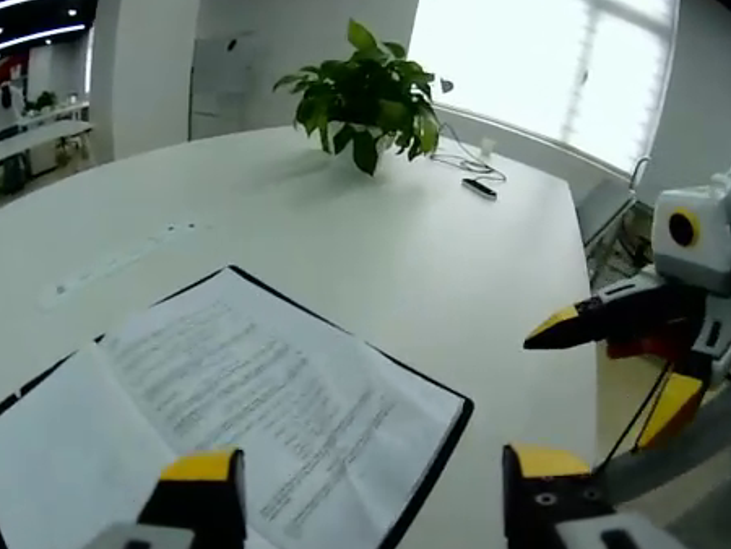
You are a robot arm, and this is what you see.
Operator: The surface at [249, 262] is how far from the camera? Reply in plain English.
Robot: 16.5 inches.
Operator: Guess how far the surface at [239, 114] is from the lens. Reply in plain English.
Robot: 112.5 inches or so.
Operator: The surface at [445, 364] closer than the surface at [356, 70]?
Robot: Yes
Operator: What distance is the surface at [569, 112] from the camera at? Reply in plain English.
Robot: Approximately 69.6 inches.
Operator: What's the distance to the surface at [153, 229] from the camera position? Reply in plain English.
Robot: Approximately 18.1 inches.
